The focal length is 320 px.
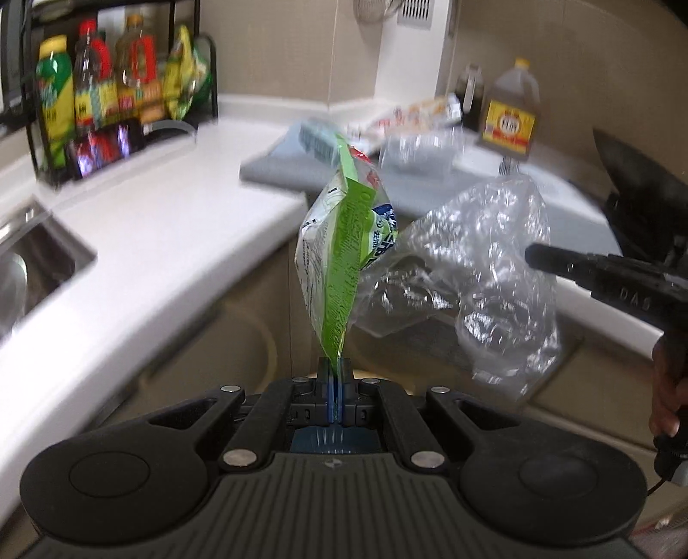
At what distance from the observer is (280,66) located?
1.794 feet

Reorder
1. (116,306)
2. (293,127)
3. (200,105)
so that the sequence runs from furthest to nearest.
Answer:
(200,105) > (293,127) > (116,306)

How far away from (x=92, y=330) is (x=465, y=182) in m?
0.51

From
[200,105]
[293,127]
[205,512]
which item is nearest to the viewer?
[205,512]

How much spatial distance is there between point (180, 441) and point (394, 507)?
4.9 cm

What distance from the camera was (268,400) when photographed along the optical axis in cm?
8.9

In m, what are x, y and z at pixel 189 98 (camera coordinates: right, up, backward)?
(-0.331, 0.423, -0.570)

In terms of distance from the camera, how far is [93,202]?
354 millimetres

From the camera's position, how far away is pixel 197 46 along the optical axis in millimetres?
543

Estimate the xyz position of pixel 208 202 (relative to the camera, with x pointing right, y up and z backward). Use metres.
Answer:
(-0.157, 0.104, -0.358)

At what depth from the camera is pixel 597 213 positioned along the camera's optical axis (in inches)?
17.37

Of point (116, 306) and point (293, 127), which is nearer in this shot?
point (116, 306)

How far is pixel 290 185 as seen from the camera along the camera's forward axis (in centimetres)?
37.6

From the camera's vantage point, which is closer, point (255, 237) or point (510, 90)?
point (255, 237)

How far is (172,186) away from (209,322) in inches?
8.98

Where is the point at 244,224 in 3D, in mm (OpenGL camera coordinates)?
(-97, 67, -323)

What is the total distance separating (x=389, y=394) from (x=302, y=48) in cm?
65.9

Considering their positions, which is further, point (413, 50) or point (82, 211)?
point (413, 50)

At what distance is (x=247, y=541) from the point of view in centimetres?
3.7

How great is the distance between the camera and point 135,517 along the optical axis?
0.119 feet

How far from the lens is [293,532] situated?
0.131ft

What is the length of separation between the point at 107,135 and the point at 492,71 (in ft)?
2.98

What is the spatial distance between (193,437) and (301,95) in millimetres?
670
